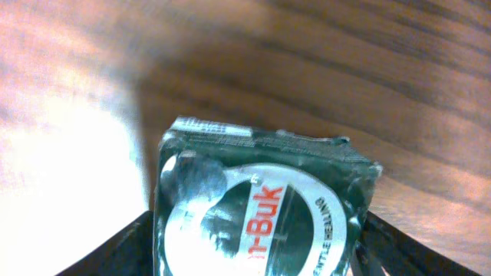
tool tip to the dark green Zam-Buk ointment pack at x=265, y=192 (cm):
3.2
